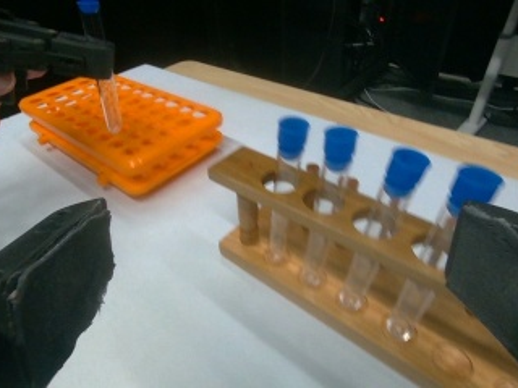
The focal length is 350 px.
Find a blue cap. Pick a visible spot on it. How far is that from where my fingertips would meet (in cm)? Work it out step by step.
Where the fingertips would meet: at (269, 214), depth ≈ 11.2 cm
Blue cap: at (408, 165), depth ≈ 14.8 cm
Ahead = object depth - fingertip depth = 14.8 - 11.2 = 3.6 cm
Right of the fingertips ≈ 6.1 cm
Down from the fingertips ≈ -1.8 cm
Total distance = √(ahead² + right² + down²) = √(3.6² + 6.1² + (-1.8)²) = 7.3 cm
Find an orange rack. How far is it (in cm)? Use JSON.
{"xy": [170, 133], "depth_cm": 34.8}
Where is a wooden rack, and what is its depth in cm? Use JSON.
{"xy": [454, 356], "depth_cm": 19.2}
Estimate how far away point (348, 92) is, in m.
1.759
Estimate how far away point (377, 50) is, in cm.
184.8
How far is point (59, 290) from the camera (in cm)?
6.6
